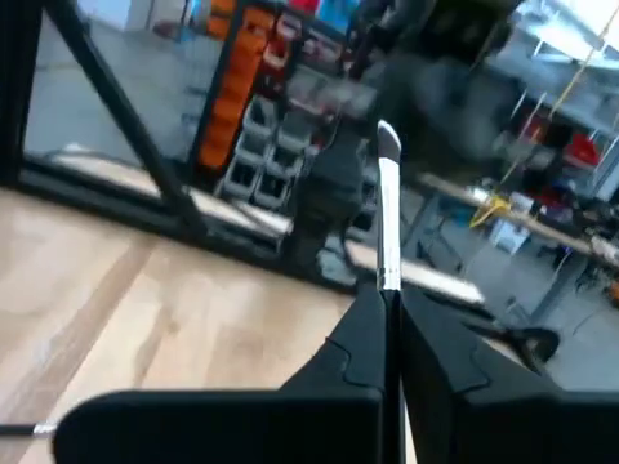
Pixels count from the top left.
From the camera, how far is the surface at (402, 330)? About 0.086 m
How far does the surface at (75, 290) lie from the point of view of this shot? About 0.399 m
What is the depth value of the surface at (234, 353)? About 0.401 m
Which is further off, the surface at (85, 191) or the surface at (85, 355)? The surface at (85, 191)
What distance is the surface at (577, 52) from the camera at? About 4.264 m
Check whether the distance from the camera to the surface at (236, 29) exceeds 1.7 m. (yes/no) Yes
